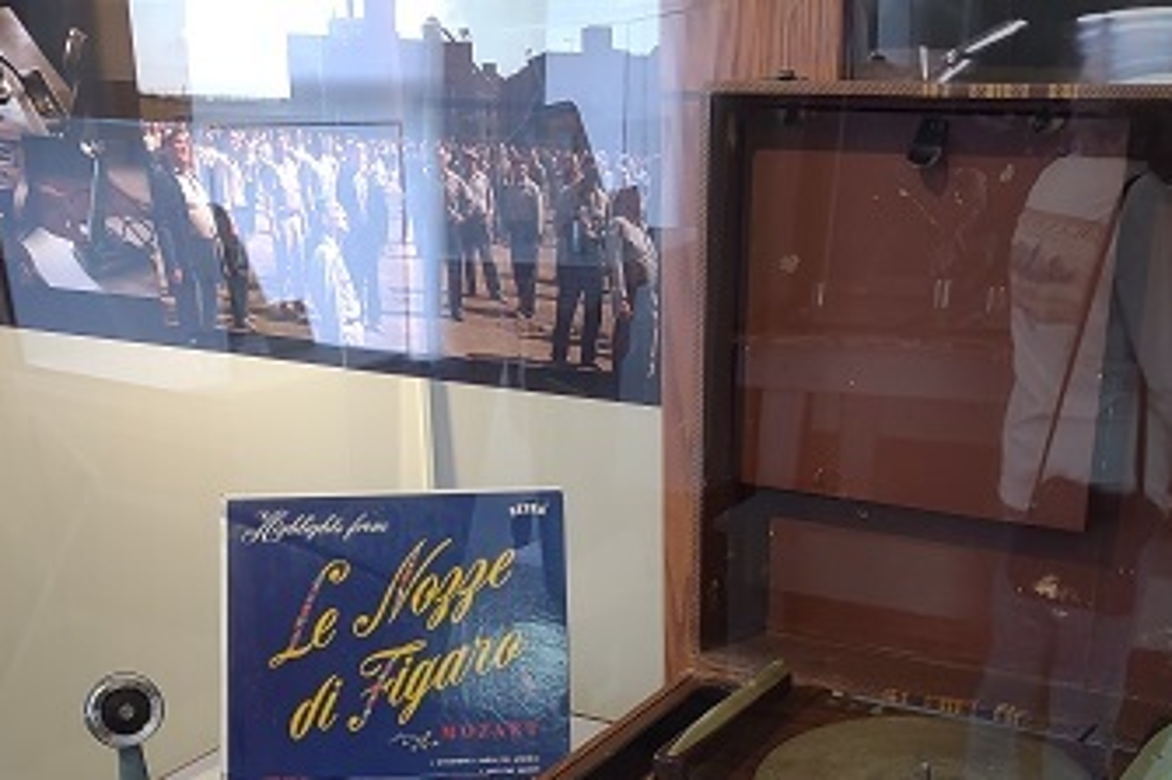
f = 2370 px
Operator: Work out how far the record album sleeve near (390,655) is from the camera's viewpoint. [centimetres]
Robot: I'd say 220.3 centimetres.
